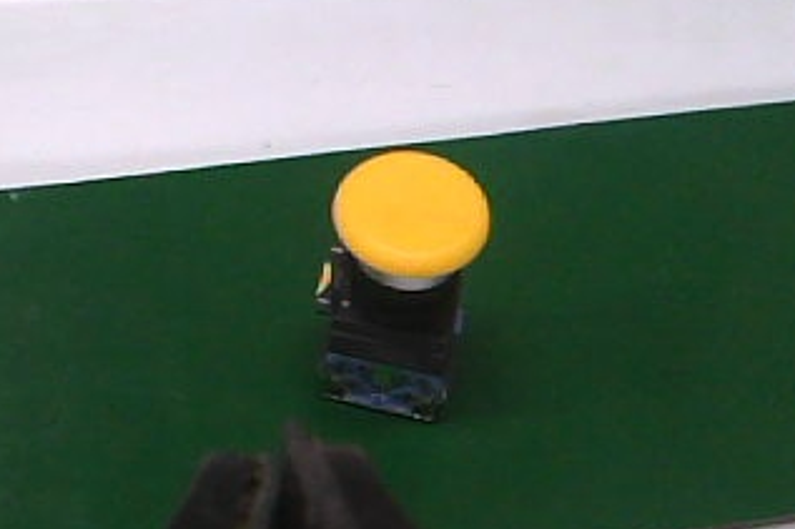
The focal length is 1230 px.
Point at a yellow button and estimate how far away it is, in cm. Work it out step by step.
Location: (407, 209)
Endpoints: (332, 208), (489, 220)
Apparent span = √((489 − 332)² + (220 − 208)²) = 157 px
Physical span ≈ 3.9 cm
Distance from the camera = focal length × physical span / apparent span = 1230 × 3.9 / 157 = 30.6 cm
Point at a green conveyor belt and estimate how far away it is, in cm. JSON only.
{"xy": [753, 314], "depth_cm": 37.3}
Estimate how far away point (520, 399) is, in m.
0.35
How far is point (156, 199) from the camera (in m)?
0.40
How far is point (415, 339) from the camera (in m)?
0.32
